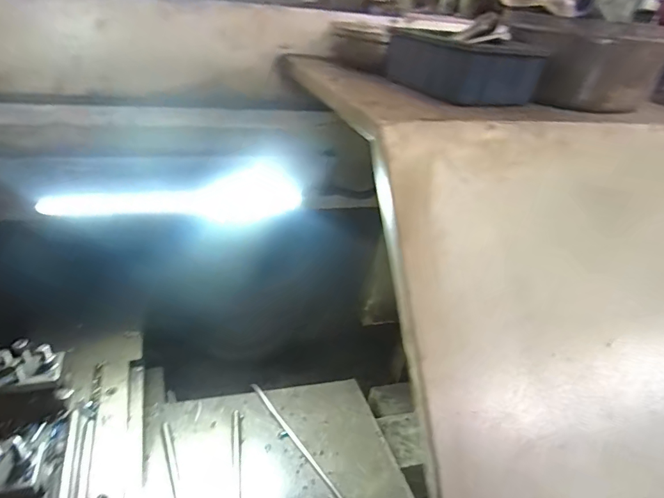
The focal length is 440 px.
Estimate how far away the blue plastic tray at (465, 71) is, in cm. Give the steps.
Edge pixels: (385, 59), (539, 79)
True span ≈ 16.3 cm
Span in pixels = √((539 - 385)² + (79 - 59)²) = 155 px
Distance from the camera = focal length × true span / span in pixels = 440 × 16.3 / 155 = 46.3 cm
